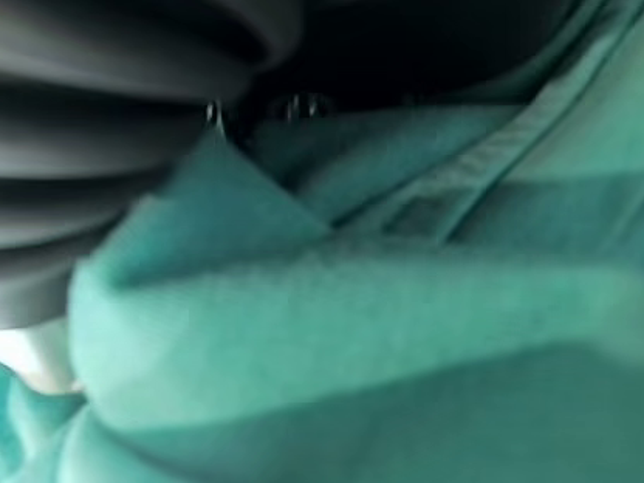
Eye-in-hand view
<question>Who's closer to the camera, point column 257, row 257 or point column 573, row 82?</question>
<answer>That would be point column 257, row 257.</answer>
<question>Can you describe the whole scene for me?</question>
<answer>This is a blurry close-up of teal fabric that fills most of the view, folded over itself with a seam running up toward the upper right. A dark grey ribbed object sits along the left side, with a small pale piece below it. The background at the top is very dark, with a few small shiny glints.</answer>
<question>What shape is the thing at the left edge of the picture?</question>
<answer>It has a ribbed shape, with several rounded ridges stacked one above another.</answer>
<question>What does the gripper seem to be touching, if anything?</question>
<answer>Some green-blue fabric</answer>
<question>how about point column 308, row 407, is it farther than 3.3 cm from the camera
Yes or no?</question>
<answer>yes</answer>
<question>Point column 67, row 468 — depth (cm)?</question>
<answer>6.5 cm.</answer>
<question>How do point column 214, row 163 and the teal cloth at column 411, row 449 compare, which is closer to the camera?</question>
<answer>The teal cloth at column 411, row 449 is nearer the lens.</answer>
